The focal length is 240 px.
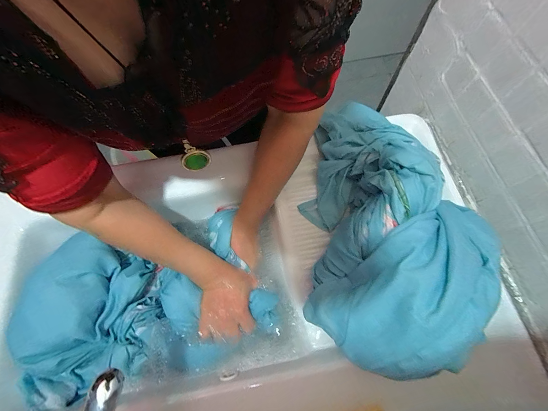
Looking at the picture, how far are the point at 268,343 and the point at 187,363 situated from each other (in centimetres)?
13.1

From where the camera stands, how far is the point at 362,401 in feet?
1.022

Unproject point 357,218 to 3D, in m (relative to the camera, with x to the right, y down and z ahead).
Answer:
(0.124, 0.020, 0.353)

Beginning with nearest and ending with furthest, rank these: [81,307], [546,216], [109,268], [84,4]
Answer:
[84,4] < [546,216] < [81,307] < [109,268]

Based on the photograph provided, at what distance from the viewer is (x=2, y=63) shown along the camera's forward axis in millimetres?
155

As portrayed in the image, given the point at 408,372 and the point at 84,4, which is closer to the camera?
the point at 84,4

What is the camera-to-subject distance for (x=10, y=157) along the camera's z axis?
0.208m

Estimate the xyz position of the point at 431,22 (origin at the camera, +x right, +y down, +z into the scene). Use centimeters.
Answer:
(25.2, -29.3, 38.1)

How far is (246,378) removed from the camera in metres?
0.347

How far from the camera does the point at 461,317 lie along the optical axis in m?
0.249

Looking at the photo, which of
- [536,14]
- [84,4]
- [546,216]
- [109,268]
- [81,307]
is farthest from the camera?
[109,268]

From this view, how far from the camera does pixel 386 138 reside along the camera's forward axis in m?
0.381

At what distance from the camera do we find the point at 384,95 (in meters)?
0.543

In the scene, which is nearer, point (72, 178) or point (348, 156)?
point (72, 178)

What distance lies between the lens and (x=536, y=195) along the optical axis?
27.9 cm

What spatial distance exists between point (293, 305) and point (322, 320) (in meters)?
0.079

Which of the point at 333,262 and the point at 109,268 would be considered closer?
the point at 333,262

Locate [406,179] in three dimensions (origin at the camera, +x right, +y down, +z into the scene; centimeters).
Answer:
(17.7, -3.5, 31.8)

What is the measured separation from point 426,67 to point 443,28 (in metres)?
0.056

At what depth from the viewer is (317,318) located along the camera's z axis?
347 mm

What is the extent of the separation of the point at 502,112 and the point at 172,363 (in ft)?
1.933

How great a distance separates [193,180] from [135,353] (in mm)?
306

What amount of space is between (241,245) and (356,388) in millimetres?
269
